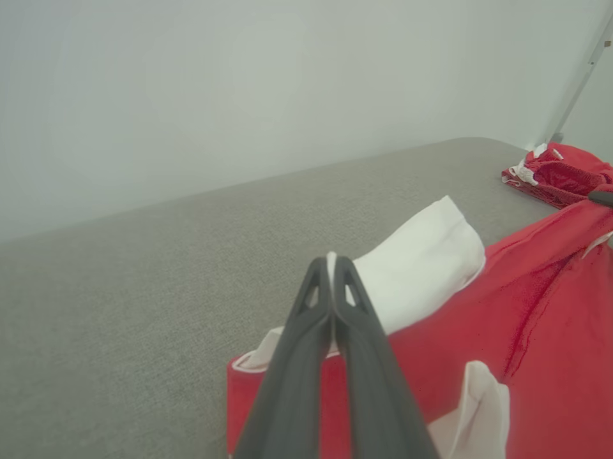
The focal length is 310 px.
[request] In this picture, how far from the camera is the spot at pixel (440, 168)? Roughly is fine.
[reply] 48cm.
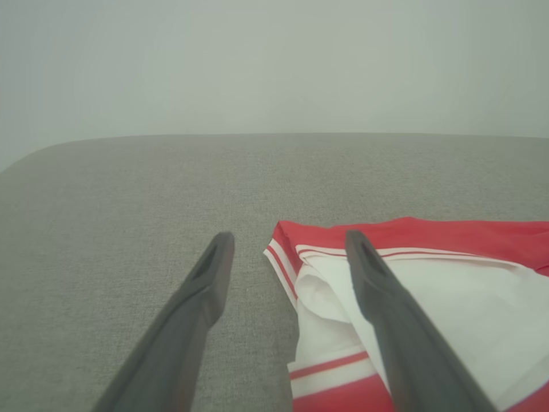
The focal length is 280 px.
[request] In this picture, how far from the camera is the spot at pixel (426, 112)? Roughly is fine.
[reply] 60cm.
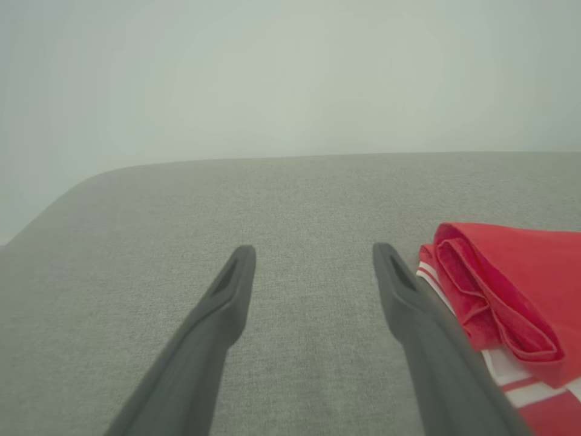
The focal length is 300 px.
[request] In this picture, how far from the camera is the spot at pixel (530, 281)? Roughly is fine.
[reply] 16cm.
